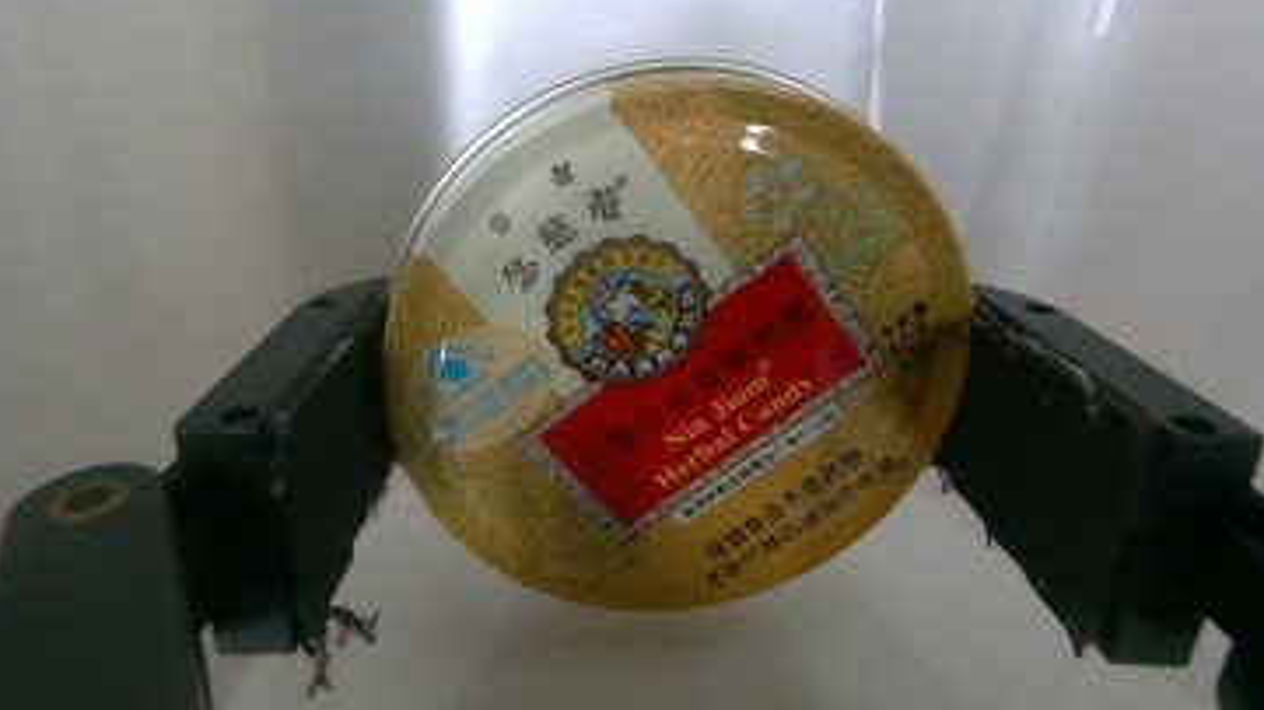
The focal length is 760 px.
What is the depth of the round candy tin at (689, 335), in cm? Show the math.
Real span ≈ 6.6 cm
Edges: (386, 335), (964, 335)
Span in pixels = 964 - 386 = 578 px
Distance from the camera = focal length * real span / span in pixels = 760 * 6.6 / 578 = 8.7 cm
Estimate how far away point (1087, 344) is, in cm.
8.0
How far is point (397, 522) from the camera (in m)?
0.180
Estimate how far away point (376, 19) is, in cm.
13.3
